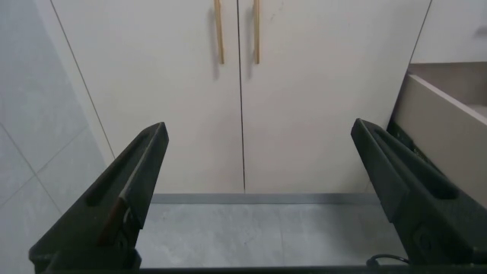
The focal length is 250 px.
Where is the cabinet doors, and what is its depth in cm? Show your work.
Location: (305, 90)
Edges: (242, 96), (396, 96)
Size in the image = 396 − 242 = 154 px
Physical size ≈ 39.3 cm
Distance = focal length × physical size / size in the image = 250 × 39.3 / 154 = 63.8 cm
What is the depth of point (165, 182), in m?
0.796
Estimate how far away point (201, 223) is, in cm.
86.7
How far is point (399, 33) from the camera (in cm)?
53.5
